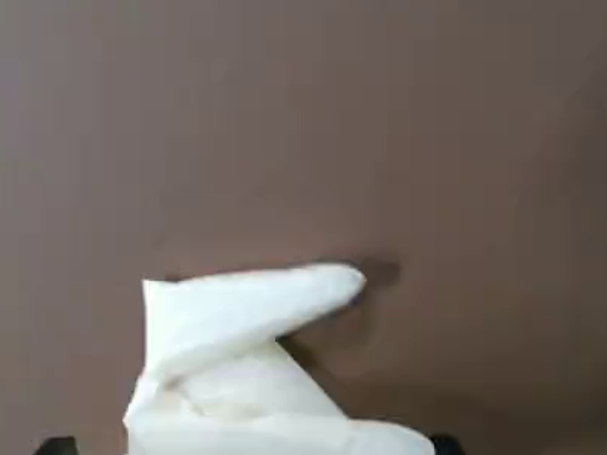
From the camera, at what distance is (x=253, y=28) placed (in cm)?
13.6

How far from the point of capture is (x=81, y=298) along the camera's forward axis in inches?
5.84

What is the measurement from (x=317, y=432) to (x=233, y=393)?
0.92 inches

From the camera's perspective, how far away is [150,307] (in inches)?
5.66

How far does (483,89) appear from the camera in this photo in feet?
0.458

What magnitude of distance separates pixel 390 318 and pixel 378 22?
0.072 meters

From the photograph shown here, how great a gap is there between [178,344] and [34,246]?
44 mm

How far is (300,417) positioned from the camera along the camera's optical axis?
13.4 cm

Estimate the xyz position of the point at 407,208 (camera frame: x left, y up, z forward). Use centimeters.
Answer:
(-2.5, 0.5, 14.5)

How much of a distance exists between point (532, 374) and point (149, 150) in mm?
113

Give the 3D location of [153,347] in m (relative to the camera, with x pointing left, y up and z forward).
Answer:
(0.036, -0.029, 0.141)

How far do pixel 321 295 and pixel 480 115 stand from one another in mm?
57

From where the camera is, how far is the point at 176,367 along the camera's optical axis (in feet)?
0.461

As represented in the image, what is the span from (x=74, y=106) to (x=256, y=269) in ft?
0.192

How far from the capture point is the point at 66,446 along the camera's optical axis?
132mm

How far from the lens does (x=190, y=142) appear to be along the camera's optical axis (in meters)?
0.141

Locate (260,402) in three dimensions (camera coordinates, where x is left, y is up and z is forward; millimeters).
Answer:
(10, -41, 139)

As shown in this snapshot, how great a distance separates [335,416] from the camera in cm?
14.2
